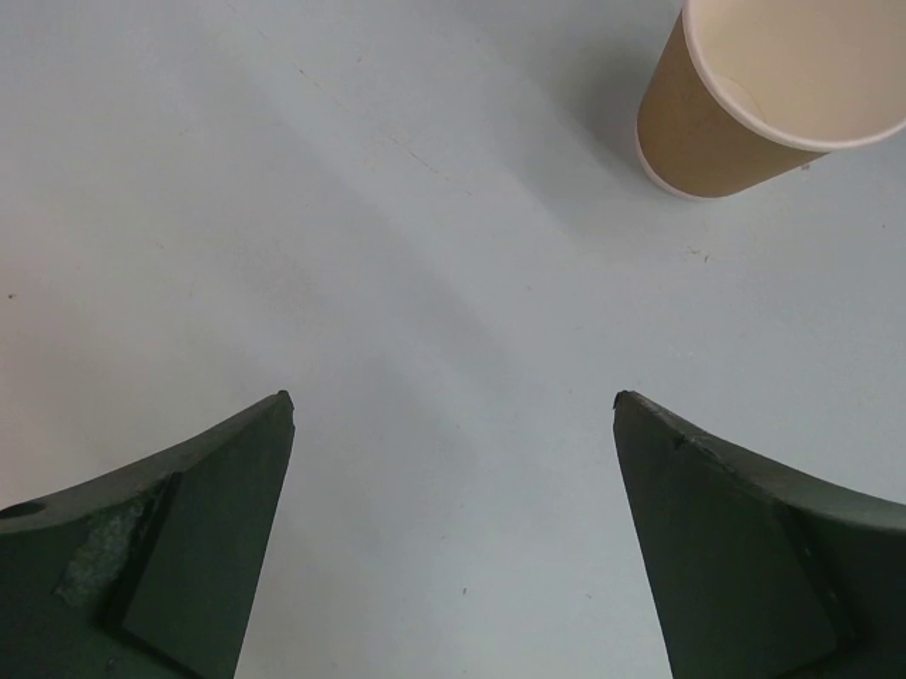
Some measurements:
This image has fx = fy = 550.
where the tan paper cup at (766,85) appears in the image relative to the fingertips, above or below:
above
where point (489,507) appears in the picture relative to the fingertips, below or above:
below
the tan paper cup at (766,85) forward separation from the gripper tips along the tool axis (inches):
6.8
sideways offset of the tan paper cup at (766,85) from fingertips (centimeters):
right 14.5
